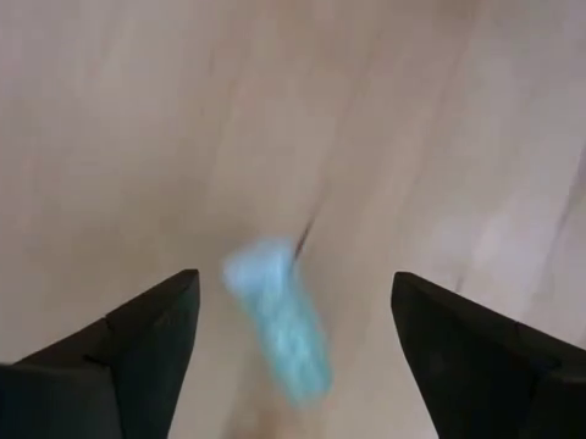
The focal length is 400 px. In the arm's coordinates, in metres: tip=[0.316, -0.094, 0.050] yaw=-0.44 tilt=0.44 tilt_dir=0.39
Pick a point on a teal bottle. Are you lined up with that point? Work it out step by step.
Teal bottle: at (281, 320)
Spot straight below the gripper: (243, 267)
Offset right in the picture ≈ 0.017 m
Offset up in the picture ≈ -0.024 m
Picture right, in the arm's axes = (cos(yaw), sin(yaw)) = (cos(-0.44), sin(-0.44)) = (0.905, -0.426)
Picture up, in the arm's axes = (-sin(yaw), cos(yaw)) = (0.426, 0.905)
Move = offset right · picture right + offset up · picture up = 0.017 · (0.905, -0.426) + (-0.024) · (0.426, 0.905) = (0.005, -0.029) m
Goal = tip + move = (0.316, -0.094) + (0.005, -0.029) = (0.321, -0.123) m
Length of the move = √(0.005² + (-0.029)²) = 0.029 m
Lined up (within 0.02 m)? 0.029 ≥ 0.02, so no
